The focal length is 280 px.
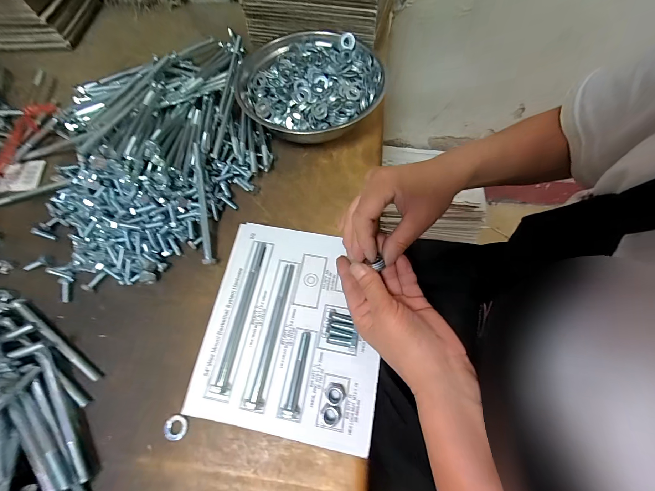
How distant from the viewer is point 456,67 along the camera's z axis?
711 mm

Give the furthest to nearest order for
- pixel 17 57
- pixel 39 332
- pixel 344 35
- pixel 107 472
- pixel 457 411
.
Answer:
pixel 17 57 → pixel 344 35 → pixel 39 332 → pixel 107 472 → pixel 457 411

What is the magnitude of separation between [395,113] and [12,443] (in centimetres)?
96.6

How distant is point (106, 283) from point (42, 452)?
6.97 inches

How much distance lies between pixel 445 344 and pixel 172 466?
298mm

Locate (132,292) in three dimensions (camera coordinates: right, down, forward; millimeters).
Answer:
(-250, 60, 359)

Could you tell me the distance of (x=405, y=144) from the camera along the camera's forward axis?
97.7 cm

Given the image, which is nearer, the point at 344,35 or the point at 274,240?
the point at 274,240

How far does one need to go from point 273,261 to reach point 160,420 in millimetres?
206

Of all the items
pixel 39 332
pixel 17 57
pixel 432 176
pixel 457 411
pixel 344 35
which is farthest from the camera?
pixel 17 57

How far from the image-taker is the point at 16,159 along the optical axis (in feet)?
1.48

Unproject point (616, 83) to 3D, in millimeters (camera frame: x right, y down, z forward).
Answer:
(245, -138, 237)

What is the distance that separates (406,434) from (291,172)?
0.38 meters

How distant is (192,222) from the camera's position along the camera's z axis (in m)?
0.38

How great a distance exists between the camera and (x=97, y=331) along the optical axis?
34.1 cm

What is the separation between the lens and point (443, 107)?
83.0cm

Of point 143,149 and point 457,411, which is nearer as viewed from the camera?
point 457,411

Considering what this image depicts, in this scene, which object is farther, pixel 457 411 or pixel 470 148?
pixel 470 148

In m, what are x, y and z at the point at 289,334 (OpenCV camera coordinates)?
(-0.043, 0.100, 0.314)

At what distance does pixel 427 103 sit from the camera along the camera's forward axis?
2.660 feet

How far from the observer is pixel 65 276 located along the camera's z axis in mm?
360

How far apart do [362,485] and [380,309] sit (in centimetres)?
18.5

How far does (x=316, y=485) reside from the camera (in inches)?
10.75
